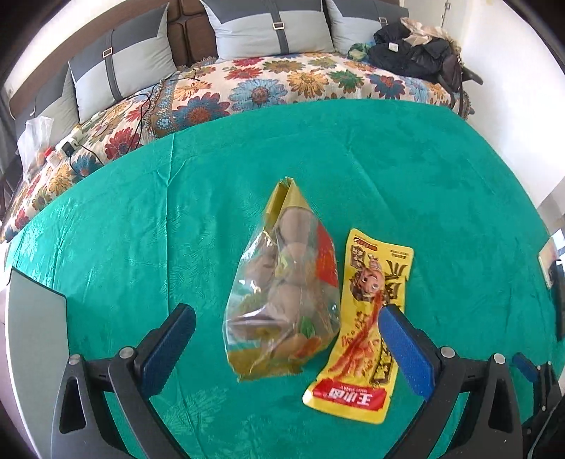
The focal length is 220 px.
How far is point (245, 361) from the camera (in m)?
0.102
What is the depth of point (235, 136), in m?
0.277
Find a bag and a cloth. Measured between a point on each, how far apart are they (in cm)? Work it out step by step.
Bag: pixel (283, 300), depth ~ 10.5 cm
Cloth: pixel (424, 177), depth ~ 24.1 cm
Offset across the image ~ 22.2 cm
Depth offset = 24.1 - 10.5 = 13.6 cm
Total distance = sqrt(offset across the image**2 + depth offset**2) = sqrt(22.2**2 + 13.6**2) = 26.0 cm
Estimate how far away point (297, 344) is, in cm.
10.2
